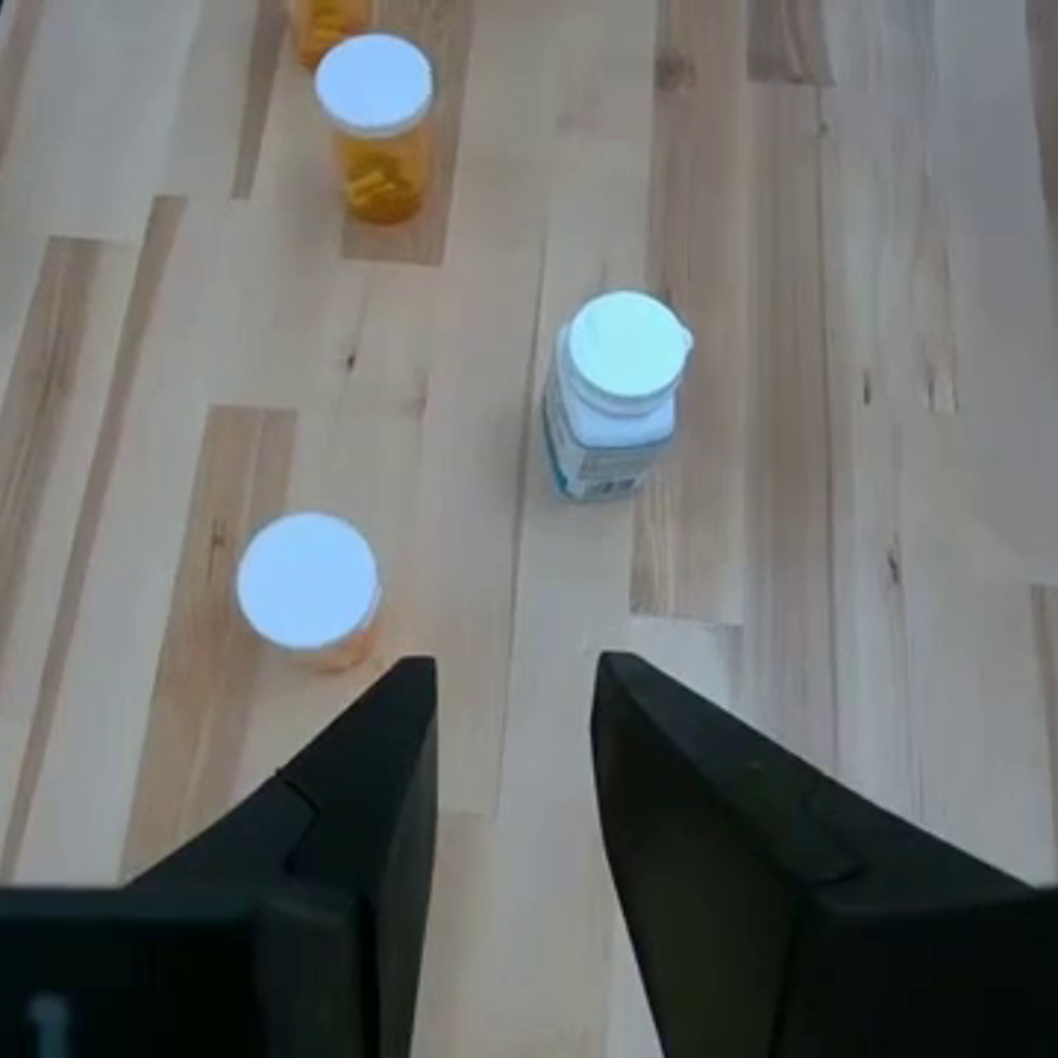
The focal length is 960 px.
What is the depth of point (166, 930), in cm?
3.5
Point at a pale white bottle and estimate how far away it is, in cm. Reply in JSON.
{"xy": [621, 357], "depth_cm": 31.0}
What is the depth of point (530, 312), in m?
0.412
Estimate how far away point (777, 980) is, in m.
0.062
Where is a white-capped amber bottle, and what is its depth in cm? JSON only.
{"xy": [371, 74], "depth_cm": 37.1}
